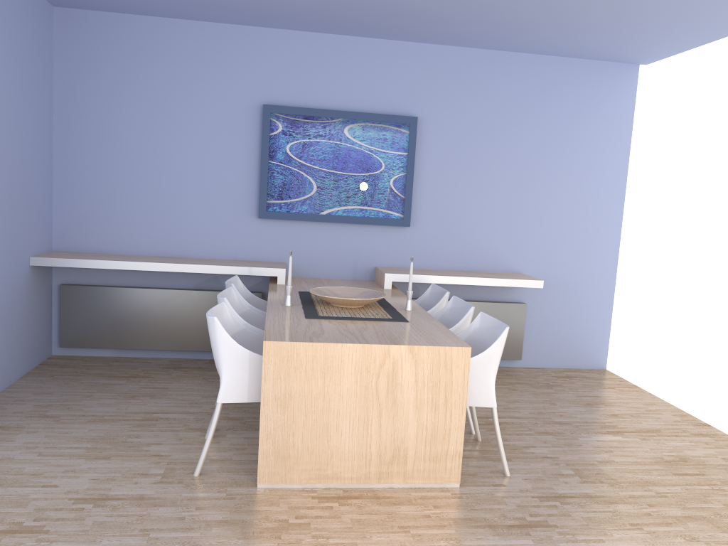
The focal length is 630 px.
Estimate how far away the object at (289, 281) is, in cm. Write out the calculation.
Edges: (291, 250), (288, 306)
Physical size: about 34.5 cm
Size in the image = sqrt((291 - 288)^2 + (306 - 250)^2) = 56 px
Distance = focal length * physical size / size in the image = 630 * 34.5 / 56 = 388.1 cm
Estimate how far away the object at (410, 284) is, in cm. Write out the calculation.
Edges: (411, 256), (408, 311)
Physical size: about 34.5 cm
Size in the image = sqrt((411 - 408)^2 + (311 - 256)^2) = 55 px
Distance = focal length * physical size / size in the image = 630 * 34.5 / 55 = 395.2 cm
